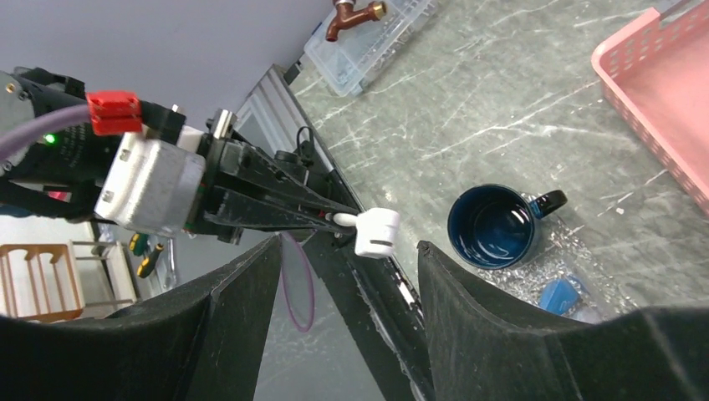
Where's the tray near <650, 60> relative to the claw, left or right?
Right

how far ahead along the gripper direction is the tray near <650, 60>
(in centimeters) A rough figure will do.
28 centimetres

